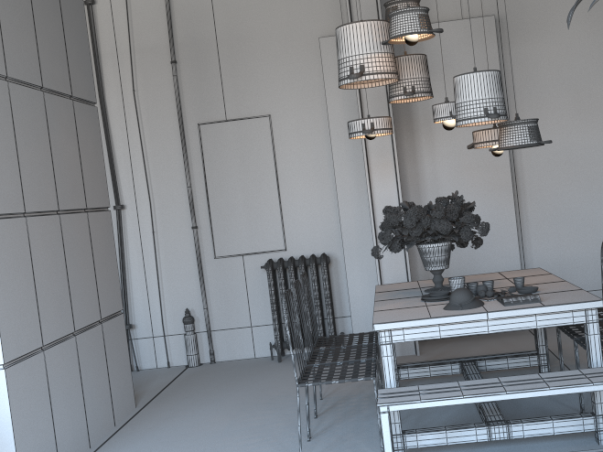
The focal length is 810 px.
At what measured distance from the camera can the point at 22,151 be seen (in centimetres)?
504

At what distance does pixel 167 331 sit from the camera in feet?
26.6

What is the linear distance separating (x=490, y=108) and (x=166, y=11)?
4297 millimetres

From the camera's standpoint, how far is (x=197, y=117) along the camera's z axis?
8.00m

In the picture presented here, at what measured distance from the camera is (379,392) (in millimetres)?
4132

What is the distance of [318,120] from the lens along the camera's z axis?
25.8 ft

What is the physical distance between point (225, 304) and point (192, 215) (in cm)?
93

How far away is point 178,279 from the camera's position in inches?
318

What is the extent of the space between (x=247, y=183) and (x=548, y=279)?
352cm

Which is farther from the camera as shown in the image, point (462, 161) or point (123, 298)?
point (123, 298)

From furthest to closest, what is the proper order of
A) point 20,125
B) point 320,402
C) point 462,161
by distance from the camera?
point 462,161
point 320,402
point 20,125

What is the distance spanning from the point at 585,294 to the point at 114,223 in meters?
5.02

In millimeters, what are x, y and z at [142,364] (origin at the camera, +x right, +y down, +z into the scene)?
(-1588, 1386, 8170)

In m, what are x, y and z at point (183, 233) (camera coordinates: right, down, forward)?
(-1.16, 0.08, 8.06)

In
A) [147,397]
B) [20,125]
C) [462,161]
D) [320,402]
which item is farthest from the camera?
[462,161]

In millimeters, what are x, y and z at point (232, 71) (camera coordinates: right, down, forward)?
(-665, -1499, 7941)

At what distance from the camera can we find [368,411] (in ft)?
18.3

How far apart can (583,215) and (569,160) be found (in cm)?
54

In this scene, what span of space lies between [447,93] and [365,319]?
2.28 m

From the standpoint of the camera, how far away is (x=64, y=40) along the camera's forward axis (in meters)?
5.94

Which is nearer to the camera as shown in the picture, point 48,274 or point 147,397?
point 48,274

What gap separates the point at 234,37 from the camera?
26.0ft

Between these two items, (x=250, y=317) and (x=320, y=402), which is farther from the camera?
(x=250, y=317)
